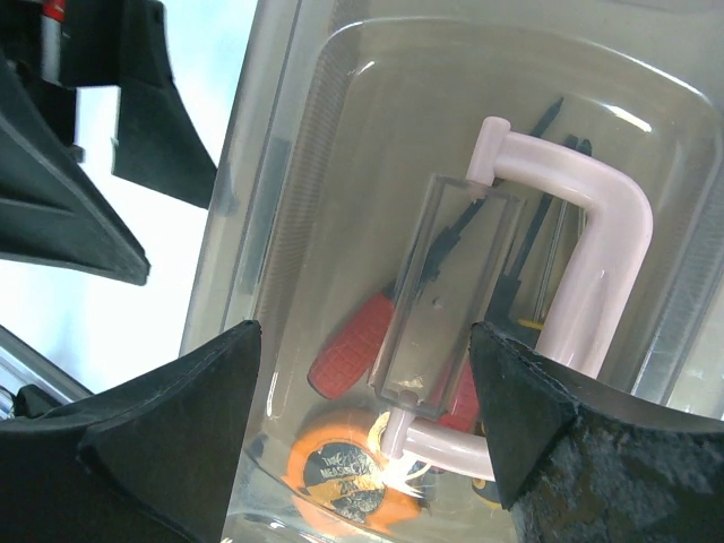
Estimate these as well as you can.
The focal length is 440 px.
Point (316, 53) sits 7 inches from the camera.
Measured from the camera, point (315, 484) sits behind point (450, 320) by 2 inches.
In this image, the depth of point (238, 414) is roughly 5 inches.
The image puts point (74, 256) at a depth of 7 inches.
The straight-line distance between point (315, 484) and point (450, 320) is 5 inches.
Point (91, 188) is at a depth of 6 inches.
The image puts point (434, 319) at a depth of 6 inches.
